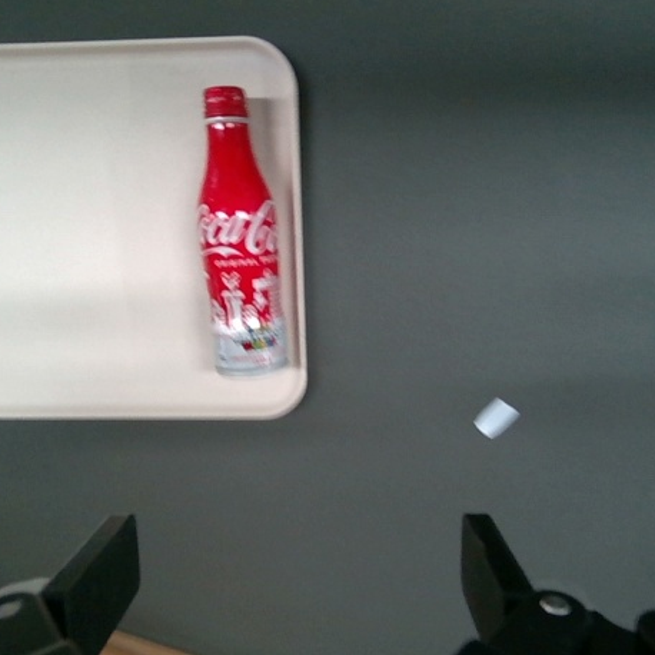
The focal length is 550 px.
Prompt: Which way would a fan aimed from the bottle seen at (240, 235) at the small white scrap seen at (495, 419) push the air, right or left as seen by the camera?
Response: right

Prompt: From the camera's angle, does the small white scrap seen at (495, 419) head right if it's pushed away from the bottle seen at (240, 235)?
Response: yes

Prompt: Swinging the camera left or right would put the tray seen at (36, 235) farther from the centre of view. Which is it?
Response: right

